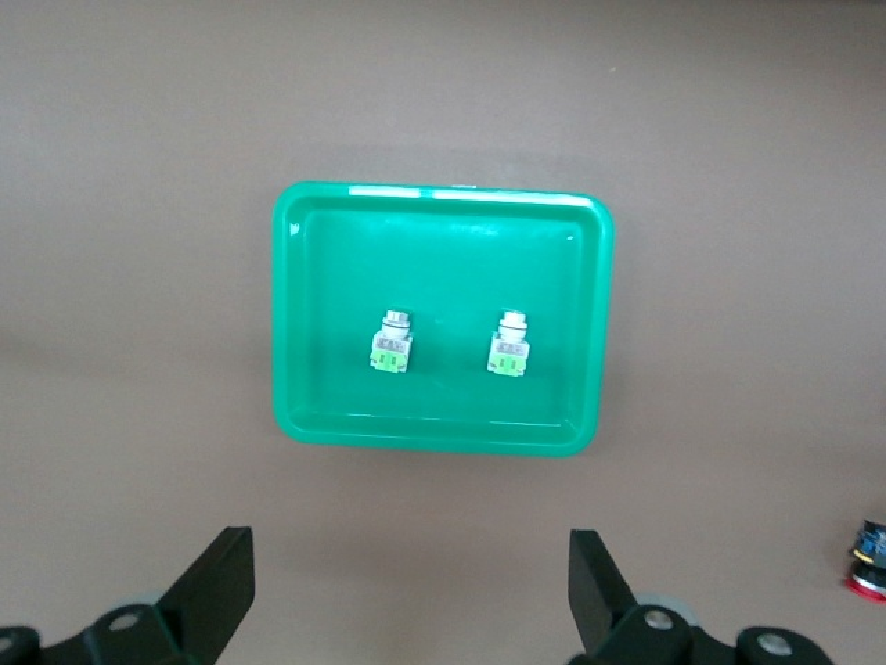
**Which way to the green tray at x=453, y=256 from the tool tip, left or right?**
Right, that's it.

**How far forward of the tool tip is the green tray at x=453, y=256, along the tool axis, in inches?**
About 15.6 inches along the axis.

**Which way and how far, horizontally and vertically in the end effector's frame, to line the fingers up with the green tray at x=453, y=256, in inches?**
You'd move 0.6 inches right and 4.4 inches up.

